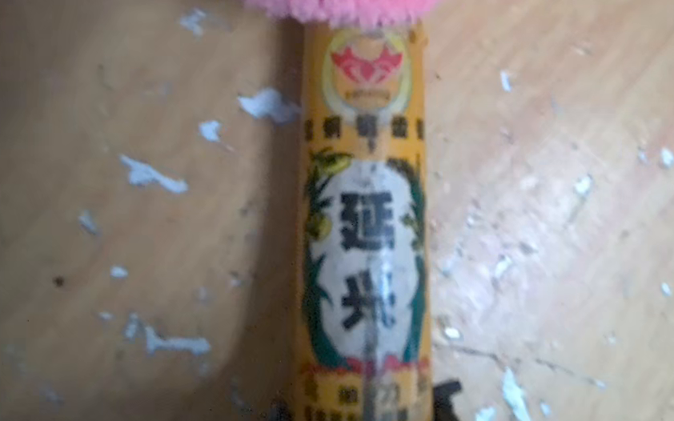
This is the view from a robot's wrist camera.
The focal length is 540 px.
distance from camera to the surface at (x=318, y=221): 8.4 cm.
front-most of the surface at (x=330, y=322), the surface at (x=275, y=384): The surface at (x=330, y=322).
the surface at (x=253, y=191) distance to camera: 10.1 cm.
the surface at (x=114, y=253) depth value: 10.1 cm.
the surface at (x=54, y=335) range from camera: 10.2 cm.
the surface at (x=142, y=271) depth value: 10.2 cm.
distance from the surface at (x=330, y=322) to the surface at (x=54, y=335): 5.3 cm.
